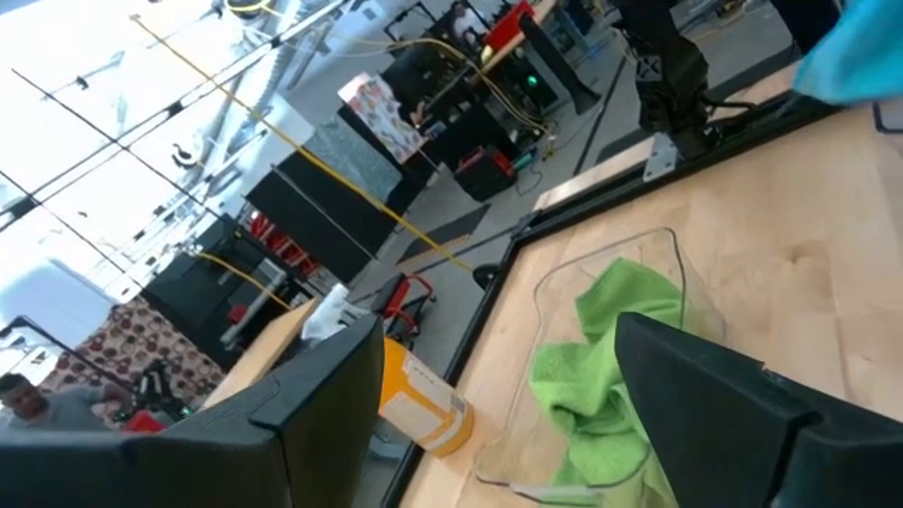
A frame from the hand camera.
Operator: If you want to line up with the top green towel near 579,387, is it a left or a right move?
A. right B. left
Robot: A
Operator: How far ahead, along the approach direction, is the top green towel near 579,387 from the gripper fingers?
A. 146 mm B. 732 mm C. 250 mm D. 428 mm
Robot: C
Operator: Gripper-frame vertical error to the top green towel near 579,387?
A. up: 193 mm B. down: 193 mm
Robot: B
